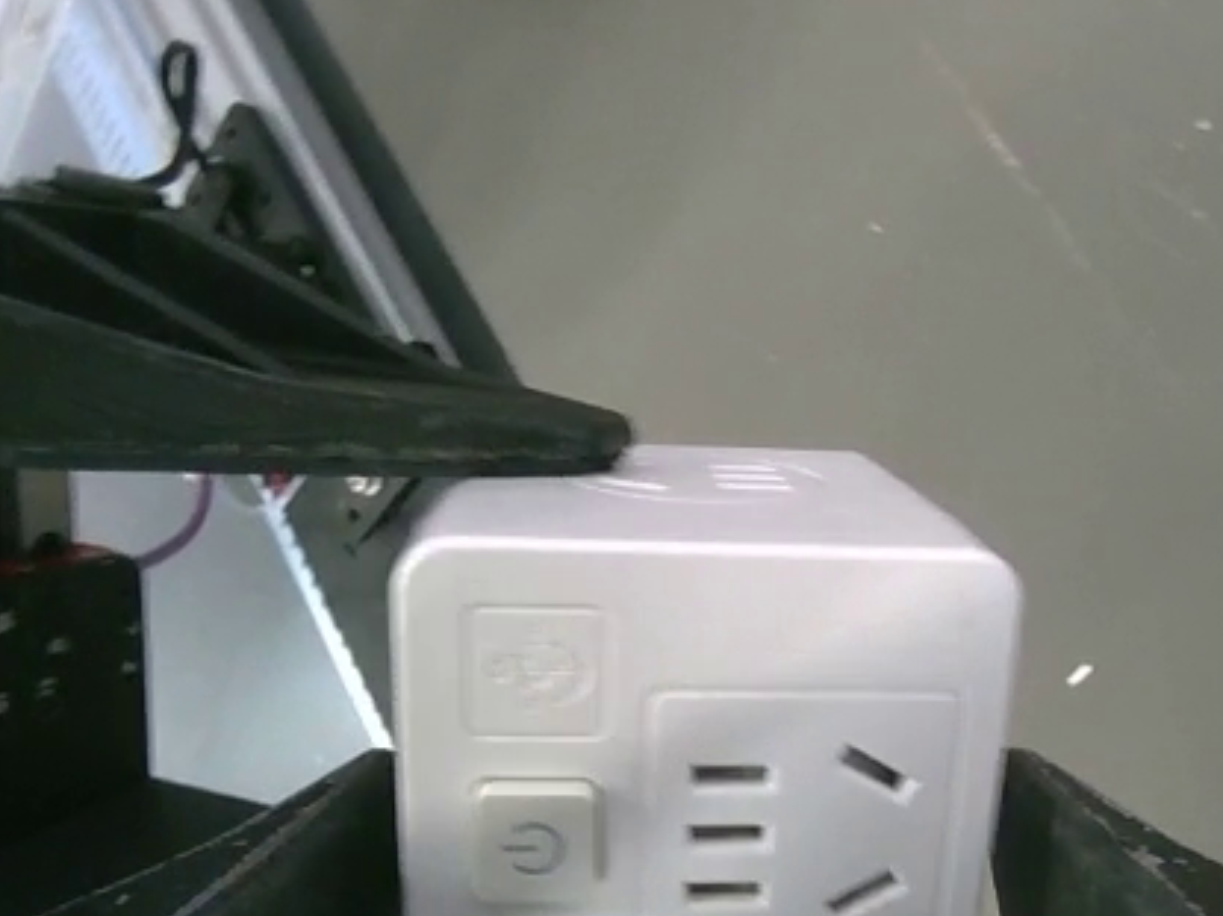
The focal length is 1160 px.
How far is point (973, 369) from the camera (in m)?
0.33
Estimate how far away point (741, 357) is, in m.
0.37
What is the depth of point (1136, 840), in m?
0.11
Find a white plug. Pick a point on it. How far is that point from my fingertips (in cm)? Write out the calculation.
Where the fingertips would meet: at (698, 773), depth ≈ 14.9 cm
White plug: at (705, 678), depth ≈ 10.8 cm
Forward = object depth − fingertip depth = 10.8 − 14.9 = -4.1 cm
Right of the fingertips ≈ 0.2 cm
Down from the fingertips ≈ -1.4 cm
Straight-line distance = √(forward² + right² + down²) = √((-4.1)² + 0.2² + (-1.4)²) = 4.3 cm
